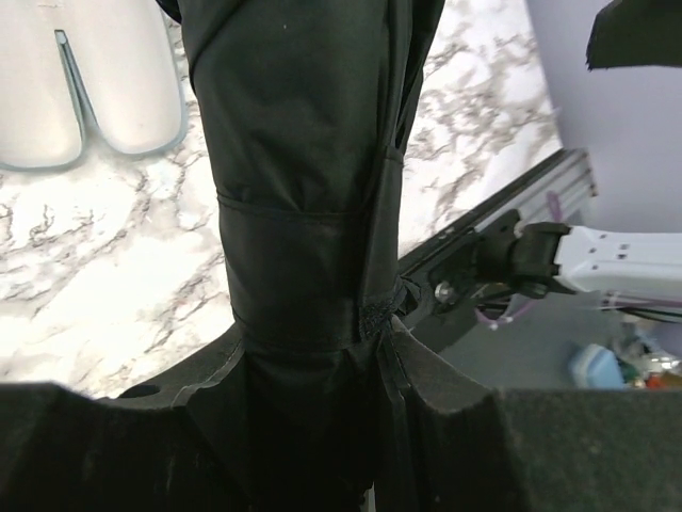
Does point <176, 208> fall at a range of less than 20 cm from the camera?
No.
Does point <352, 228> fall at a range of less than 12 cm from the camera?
Yes.
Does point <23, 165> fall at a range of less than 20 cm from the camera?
No.
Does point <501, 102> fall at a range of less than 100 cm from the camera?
Yes.
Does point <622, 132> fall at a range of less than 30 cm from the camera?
No.
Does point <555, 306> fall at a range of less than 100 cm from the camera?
Yes.
